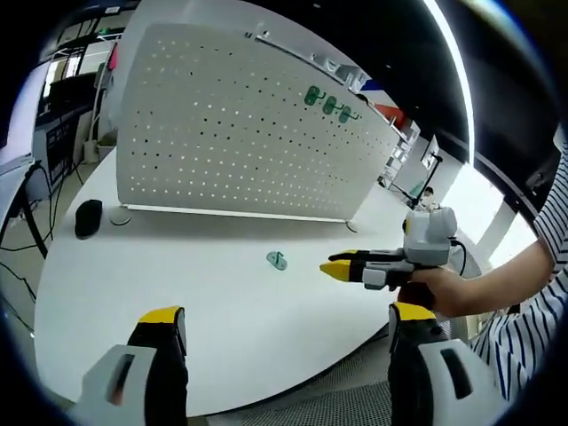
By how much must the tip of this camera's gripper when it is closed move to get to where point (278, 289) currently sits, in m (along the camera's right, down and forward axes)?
(-0.011, 0.075, 0.198)

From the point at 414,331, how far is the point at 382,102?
184.36 inches

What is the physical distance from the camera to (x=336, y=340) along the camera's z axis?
0.270m

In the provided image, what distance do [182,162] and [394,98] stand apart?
184.59 inches

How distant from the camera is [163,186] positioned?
0.316 m

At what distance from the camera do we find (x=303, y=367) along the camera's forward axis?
0.695 feet

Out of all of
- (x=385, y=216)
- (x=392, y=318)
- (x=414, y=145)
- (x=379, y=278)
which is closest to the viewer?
(x=392, y=318)

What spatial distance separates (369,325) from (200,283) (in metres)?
0.338

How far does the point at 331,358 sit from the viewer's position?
23.7cm

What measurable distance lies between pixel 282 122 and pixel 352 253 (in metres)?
0.277

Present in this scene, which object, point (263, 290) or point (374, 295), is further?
point (374, 295)

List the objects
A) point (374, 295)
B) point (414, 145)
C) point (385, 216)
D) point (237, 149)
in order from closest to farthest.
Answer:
point (237, 149), point (374, 295), point (385, 216), point (414, 145)

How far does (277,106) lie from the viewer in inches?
12.29

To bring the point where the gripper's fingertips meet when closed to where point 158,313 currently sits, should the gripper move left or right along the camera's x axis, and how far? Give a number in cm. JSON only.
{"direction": "left", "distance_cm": 6.9}

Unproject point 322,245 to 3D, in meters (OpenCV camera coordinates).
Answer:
(0.099, 0.068, 0.493)

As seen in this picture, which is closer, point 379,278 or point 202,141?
point 379,278

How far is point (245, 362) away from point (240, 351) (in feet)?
0.056

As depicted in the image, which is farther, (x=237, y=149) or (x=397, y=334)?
(x=237, y=149)

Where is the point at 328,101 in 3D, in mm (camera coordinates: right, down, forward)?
(93, -255, 341)

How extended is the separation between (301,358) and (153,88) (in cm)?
48.6

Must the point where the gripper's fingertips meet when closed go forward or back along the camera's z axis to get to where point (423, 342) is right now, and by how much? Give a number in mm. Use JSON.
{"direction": "back", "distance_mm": 70}

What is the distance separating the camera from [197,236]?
13.47 inches

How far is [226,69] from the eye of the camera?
0.228 meters

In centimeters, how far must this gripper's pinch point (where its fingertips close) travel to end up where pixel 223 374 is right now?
16.9

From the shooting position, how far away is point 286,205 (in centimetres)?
49.4

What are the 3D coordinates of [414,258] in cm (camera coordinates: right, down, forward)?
(16.2, 4.9, 19.1)

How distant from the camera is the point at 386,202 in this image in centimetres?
129.9
